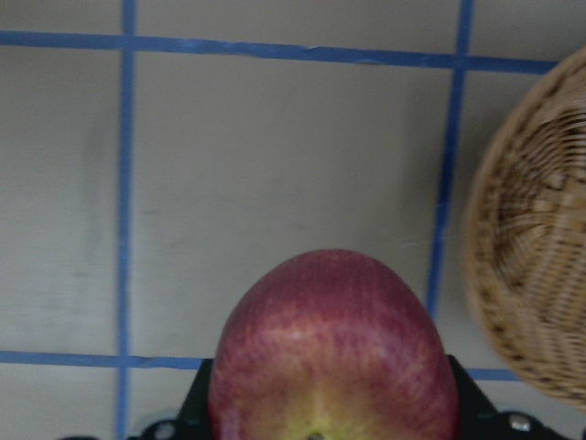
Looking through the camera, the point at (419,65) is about 304 millimeters away.
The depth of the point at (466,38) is 302 millimeters.
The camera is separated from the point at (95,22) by 294 millimeters.
